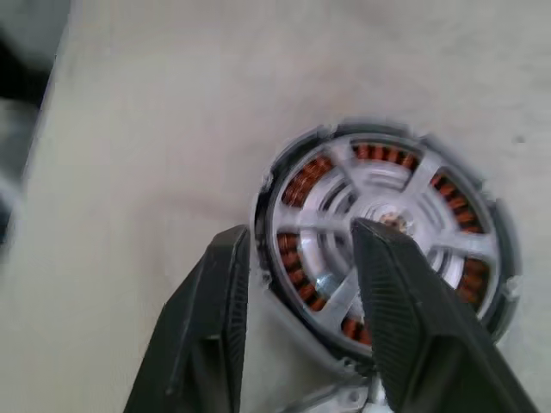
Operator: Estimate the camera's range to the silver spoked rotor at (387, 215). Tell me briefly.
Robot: About 12.2 centimetres from the camera.
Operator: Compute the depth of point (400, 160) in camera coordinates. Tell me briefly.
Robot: About 13.2 centimetres from the camera.
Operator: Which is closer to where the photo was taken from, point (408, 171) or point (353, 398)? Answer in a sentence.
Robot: Point (353, 398) sits closer.
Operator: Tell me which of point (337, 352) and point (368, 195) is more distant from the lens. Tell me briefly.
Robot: Point (368, 195), I'd say.
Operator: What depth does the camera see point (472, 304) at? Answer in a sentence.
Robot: Its depth is about 11.5 centimetres.
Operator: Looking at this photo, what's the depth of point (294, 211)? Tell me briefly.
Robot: Around 12.3 centimetres.
